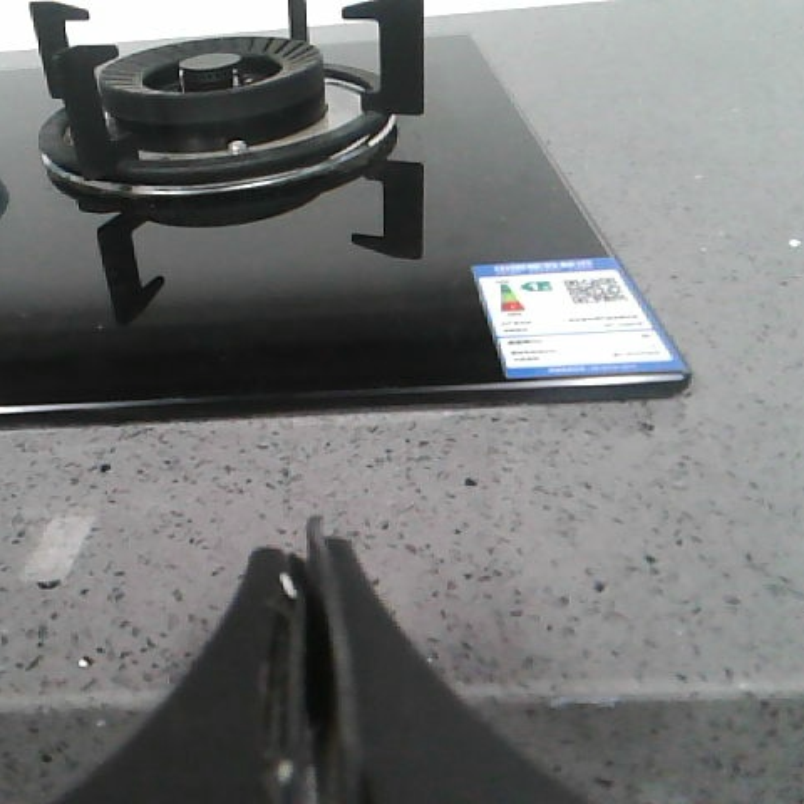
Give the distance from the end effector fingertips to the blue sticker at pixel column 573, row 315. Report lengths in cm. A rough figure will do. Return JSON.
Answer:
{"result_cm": 16}
